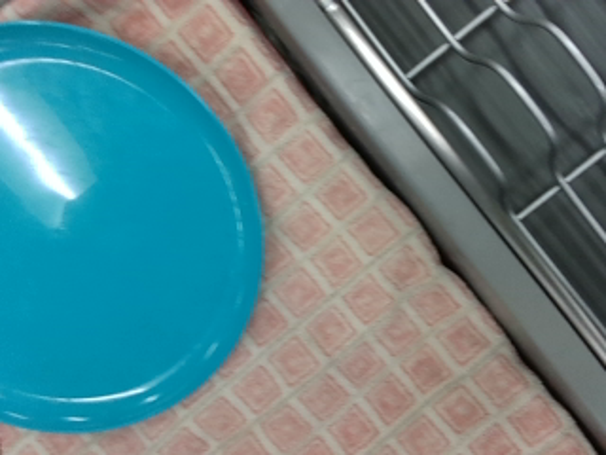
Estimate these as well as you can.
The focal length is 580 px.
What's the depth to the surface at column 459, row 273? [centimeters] 26.3 cm
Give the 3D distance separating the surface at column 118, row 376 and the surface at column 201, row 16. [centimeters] 16.2 cm
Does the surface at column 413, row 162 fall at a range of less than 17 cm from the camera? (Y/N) N
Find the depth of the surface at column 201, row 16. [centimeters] 24.5 cm
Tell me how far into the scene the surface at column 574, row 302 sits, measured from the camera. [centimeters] 23.2 cm
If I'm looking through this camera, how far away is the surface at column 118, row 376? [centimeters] 26.3 cm
